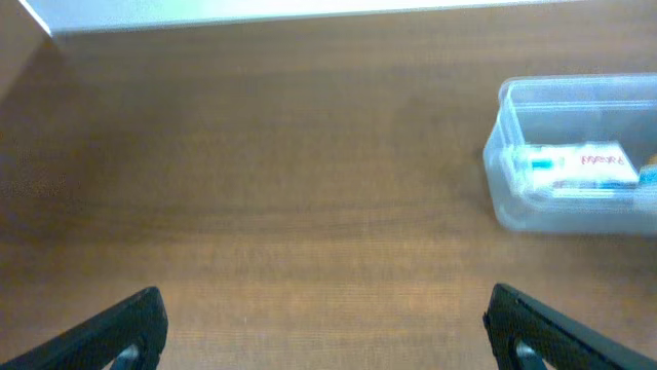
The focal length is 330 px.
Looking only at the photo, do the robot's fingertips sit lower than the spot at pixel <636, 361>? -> No.
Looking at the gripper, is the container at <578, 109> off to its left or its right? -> Pretty sure it's right.
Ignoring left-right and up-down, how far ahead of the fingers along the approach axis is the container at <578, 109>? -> I'd say 11.3 inches.
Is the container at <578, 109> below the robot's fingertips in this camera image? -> No.
